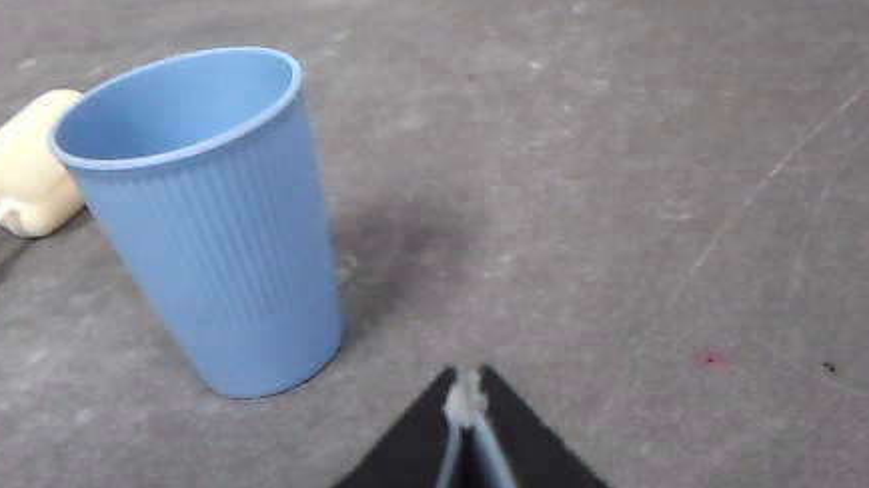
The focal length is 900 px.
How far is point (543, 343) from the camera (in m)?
0.323
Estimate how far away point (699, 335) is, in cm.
31.2
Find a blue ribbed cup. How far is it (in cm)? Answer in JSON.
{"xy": [187, 153], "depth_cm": 26.0}
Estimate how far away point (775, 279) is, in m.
0.328
